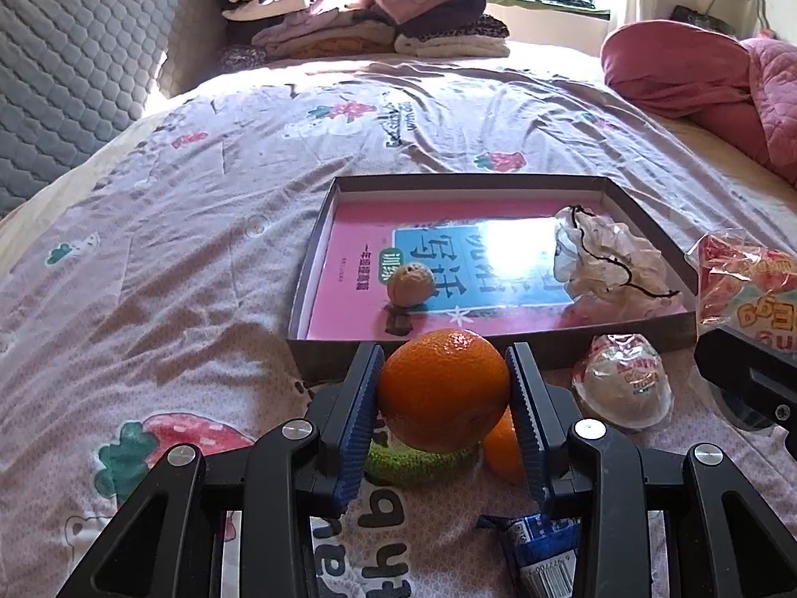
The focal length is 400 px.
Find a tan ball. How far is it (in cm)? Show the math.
Pixel: (409, 286)
Opposite edges: (387, 292), (433, 277)
Size in pixels = √((433 − 387)² + (292 − 277)²) = 48 px
Physical size ≈ 3.3 cm
Distance = focal length × physical size ÷ size in pixels = 400 × 3.3 ÷ 48 = 27.5 cm
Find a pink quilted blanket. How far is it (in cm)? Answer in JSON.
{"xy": [775, 99], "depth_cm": 57.1}
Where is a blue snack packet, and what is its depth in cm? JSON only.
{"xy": [538, 549], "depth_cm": 13.2}
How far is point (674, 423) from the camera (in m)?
0.201
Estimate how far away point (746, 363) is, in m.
0.091
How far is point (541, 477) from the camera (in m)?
0.069
